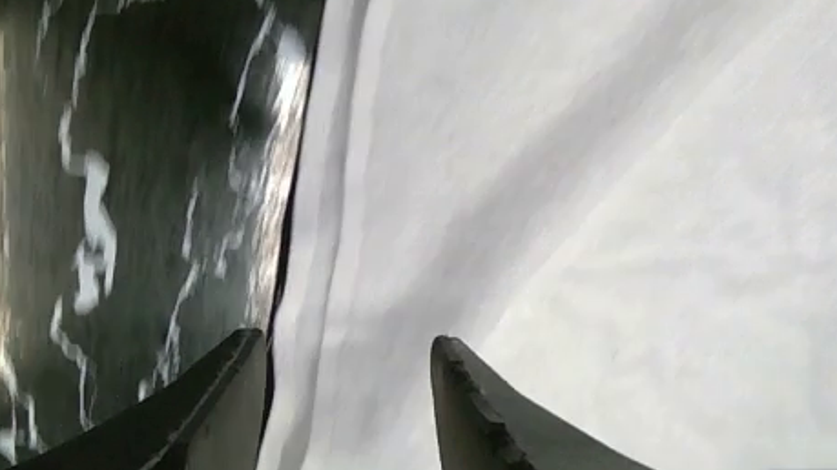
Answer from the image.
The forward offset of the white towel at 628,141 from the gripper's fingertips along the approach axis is 12.6 centimetres.
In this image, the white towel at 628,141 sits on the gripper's right.
